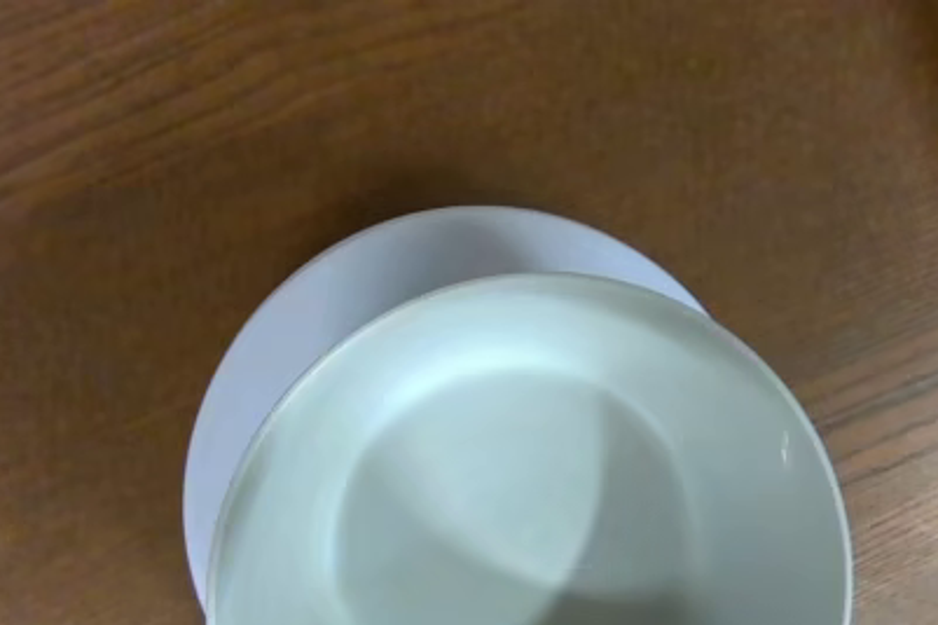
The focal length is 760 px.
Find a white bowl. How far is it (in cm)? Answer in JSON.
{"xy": [536, 476], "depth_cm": 18.5}
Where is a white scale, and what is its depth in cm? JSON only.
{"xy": [443, 246], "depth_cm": 18.0}
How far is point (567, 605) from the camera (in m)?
0.19
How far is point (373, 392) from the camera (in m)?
0.16
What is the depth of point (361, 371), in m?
0.15
